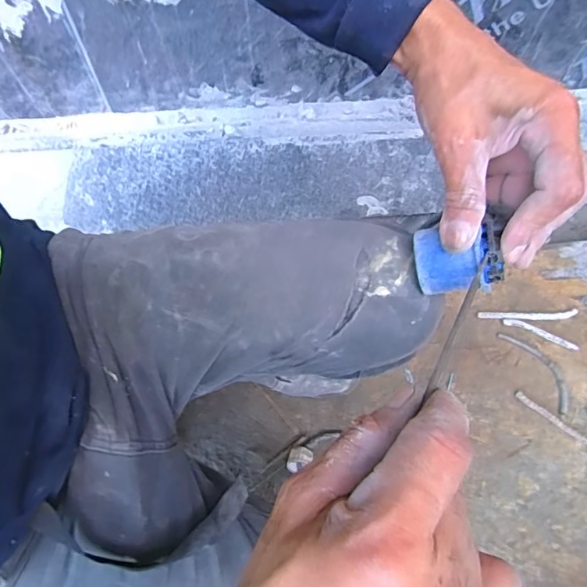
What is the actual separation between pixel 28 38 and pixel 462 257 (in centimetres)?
70.6

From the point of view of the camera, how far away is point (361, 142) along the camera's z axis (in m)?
0.814

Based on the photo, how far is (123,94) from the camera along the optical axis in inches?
30.44

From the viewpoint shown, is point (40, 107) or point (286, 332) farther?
point (40, 107)

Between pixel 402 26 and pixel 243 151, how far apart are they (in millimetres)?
554

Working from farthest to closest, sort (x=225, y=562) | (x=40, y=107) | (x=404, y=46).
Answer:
(x=40, y=107) → (x=225, y=562) → (x=404, y=46)

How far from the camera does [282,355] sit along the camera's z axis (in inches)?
13.22

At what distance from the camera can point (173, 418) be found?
40.7 centimetres

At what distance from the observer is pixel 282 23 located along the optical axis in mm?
683

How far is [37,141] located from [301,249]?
2.250ft

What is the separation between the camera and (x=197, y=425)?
72.8cm

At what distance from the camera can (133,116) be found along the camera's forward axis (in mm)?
807

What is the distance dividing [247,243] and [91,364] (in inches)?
6.43

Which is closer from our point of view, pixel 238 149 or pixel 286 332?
pixel 286 332

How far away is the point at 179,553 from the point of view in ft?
1.232

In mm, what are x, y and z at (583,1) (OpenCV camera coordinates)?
(436, -440, 692)

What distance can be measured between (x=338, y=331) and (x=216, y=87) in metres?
0.619

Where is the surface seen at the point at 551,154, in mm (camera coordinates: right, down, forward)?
(138, -75, 246)

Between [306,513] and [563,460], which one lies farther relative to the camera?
[563,460]

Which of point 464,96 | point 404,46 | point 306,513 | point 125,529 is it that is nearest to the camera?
point 306,513

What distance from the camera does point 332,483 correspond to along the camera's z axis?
18.2cm

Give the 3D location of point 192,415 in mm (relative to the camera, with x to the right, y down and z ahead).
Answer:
(-162, 195, 735)

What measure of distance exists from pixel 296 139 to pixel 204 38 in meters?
0.211
